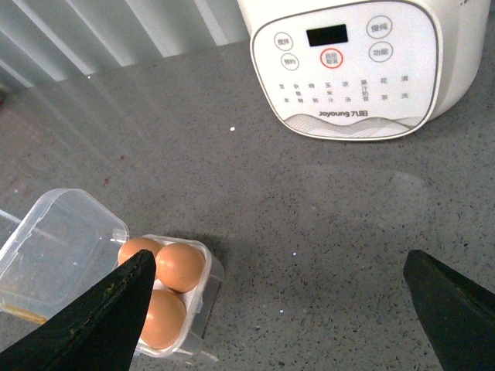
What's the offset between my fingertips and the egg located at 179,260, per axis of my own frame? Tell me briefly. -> About 66 mm left, 112 mm down and 118 mm forward.
